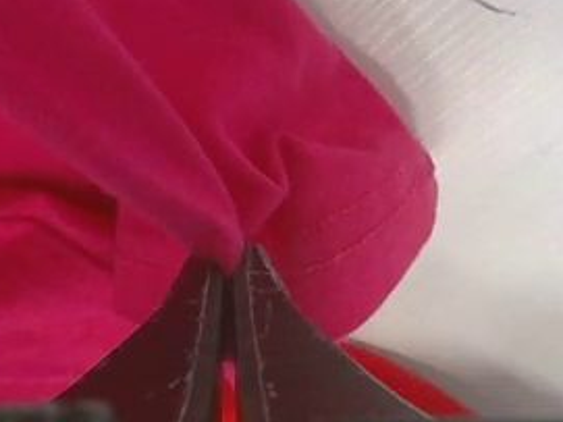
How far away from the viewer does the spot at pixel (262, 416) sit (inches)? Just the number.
3.0
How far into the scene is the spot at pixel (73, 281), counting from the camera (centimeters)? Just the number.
19.9
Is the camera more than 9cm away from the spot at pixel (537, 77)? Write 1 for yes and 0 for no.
1
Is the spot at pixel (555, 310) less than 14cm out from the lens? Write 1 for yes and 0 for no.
0
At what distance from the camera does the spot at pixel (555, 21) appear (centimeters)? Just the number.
19.5
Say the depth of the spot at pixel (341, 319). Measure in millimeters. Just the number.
204
